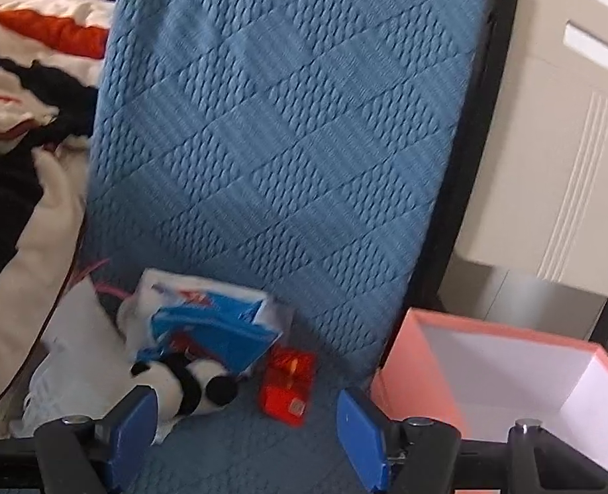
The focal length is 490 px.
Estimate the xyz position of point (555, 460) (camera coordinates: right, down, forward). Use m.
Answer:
(0.053, 0.042, 0.086)

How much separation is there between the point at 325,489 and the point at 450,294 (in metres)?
1.15

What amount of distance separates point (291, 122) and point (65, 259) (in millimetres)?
251

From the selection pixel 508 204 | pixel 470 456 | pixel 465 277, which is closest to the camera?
pixel 470 456

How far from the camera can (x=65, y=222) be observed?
1.410 feet

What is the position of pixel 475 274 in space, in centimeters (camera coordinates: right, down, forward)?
(48.5, 7.0, 134.4)

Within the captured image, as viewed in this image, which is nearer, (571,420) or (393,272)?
(393,272)

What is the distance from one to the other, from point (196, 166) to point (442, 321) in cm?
30.3

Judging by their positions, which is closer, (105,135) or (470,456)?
(470,456)

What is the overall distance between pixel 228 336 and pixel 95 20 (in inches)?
27.23

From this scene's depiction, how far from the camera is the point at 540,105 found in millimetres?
479

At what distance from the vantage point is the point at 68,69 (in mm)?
663

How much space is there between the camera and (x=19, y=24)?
28.10 inches

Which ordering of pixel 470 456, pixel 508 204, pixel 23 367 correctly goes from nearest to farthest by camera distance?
1. pixel 470 456
2. pixel 23 367
3. pixel 508 204

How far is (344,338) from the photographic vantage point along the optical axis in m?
0.55

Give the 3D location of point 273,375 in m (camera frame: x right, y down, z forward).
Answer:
(-0.031, 0.135, 0.508)

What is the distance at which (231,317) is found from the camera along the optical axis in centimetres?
47.8

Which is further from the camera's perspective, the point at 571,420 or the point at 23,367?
the point at 571,420

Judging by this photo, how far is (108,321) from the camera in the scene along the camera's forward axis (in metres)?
0.50

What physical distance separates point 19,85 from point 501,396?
0.77 m

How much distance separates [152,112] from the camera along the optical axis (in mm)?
450

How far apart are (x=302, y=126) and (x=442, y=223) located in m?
0.17

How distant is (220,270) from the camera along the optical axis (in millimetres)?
525
